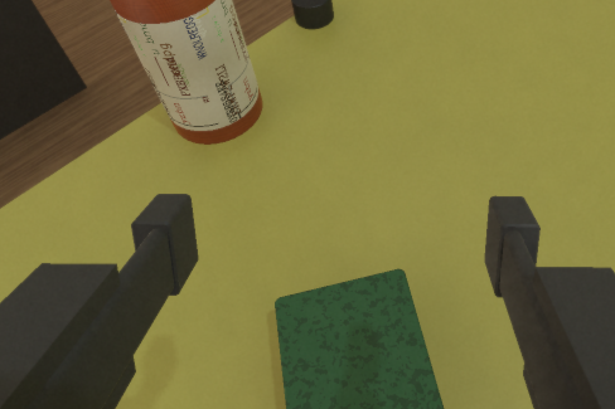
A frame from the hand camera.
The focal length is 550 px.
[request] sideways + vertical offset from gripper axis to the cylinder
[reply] left by 1.9 in, up by 0.6 in
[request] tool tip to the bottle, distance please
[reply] 8.6 in
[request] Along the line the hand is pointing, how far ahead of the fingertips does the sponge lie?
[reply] 3.3 in
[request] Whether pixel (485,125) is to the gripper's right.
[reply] yep
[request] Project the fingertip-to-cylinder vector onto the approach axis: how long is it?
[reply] 13.4 in
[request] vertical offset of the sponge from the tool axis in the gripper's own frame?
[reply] down by 4.6 in
